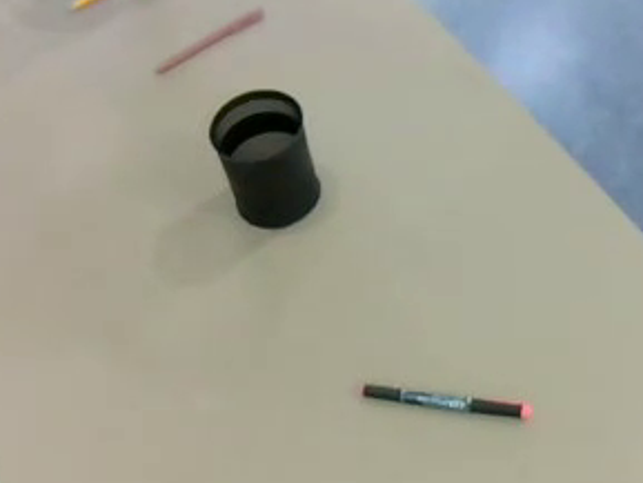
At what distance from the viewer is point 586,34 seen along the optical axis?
2.126 m

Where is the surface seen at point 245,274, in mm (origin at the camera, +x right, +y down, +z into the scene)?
(-68, 29, 720)

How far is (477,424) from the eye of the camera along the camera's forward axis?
60.6 centimetres

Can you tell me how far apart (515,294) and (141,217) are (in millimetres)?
364

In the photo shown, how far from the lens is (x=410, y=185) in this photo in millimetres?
747

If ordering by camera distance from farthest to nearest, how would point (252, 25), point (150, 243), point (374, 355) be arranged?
point (252, 25), point (150, 243), point (374, 355)

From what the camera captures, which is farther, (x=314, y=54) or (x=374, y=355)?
(x=314, y=54)

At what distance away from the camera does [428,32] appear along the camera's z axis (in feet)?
2.828

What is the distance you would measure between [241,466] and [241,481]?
13 millimetres

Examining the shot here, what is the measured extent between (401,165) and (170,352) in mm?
276

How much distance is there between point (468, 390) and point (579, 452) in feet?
0.333

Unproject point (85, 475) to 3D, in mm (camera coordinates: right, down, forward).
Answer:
(-200, 191, 636)

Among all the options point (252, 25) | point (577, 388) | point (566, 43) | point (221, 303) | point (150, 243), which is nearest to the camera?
point (577, 388)

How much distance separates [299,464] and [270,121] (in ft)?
0.992

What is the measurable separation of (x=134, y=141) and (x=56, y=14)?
0.966 ft

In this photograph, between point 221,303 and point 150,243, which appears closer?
point 221,303

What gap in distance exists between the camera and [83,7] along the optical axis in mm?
997

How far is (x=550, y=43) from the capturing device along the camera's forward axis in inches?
83.74

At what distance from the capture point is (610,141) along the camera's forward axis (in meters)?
1.899

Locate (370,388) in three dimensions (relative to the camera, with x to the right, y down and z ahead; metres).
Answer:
(0.038, 0.116, 0.632)

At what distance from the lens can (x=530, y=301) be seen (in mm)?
659

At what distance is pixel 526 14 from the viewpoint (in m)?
2.206
